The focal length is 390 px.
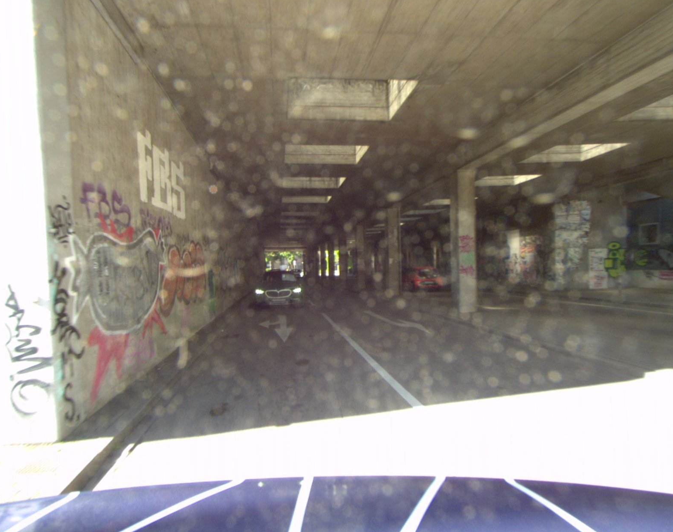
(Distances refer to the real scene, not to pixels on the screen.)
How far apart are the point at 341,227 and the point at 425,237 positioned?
9.35 m

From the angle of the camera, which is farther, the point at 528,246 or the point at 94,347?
the point at 528,246

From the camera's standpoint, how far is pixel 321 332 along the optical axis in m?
10.3

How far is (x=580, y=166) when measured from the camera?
14.0 m

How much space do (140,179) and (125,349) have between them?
261 cm

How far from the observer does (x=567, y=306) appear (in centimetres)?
1495

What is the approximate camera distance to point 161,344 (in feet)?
21.2

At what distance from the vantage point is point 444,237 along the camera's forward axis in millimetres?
32624

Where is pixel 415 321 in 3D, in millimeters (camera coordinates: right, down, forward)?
(2247, 1649, 11634)

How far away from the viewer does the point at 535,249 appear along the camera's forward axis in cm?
2140

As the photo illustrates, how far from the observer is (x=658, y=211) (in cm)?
1860

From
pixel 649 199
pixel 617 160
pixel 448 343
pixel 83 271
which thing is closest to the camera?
pixel 83 271

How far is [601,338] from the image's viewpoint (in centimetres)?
866

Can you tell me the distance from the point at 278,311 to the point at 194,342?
21.6 ft

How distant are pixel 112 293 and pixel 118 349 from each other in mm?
707

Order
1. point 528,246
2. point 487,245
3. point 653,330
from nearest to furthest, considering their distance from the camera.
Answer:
point 653,330, point 528,246, point 487,245

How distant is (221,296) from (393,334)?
6763 mm

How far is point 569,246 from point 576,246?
0.33 m

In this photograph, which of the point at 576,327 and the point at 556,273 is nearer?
the point at 576,327

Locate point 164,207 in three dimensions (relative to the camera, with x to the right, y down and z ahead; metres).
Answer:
(-3.20, -1.06, 7.00)

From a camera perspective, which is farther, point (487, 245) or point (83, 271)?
point (487, 245)

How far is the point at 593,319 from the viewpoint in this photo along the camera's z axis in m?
11.6

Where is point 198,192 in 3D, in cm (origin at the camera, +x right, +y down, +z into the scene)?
(-370, -191, 1009)
